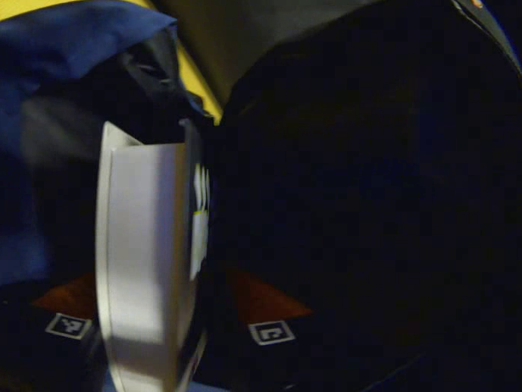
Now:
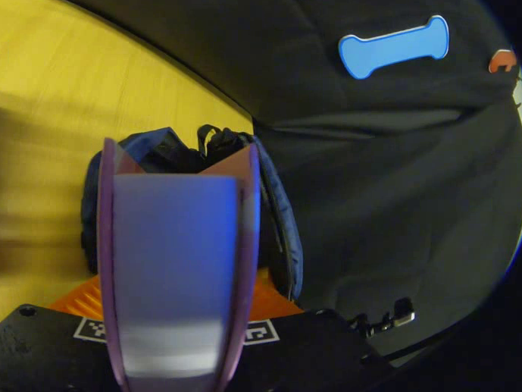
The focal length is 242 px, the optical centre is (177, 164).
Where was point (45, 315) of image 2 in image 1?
on the gripper
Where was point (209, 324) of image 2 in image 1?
moved
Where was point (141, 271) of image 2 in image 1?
moved
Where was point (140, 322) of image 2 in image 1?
moved
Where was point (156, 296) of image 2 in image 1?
moved
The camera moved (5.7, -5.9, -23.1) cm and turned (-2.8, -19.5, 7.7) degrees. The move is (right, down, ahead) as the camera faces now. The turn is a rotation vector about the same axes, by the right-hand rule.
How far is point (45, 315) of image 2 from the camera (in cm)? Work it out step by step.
Match in image 1: it moves with the camera, so can't triangulate
Depth ≈ 6.3 cm
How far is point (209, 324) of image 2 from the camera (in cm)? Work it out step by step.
Match in image 1: it moved, so can't triangulate
Depth ≈ 5.8 cm
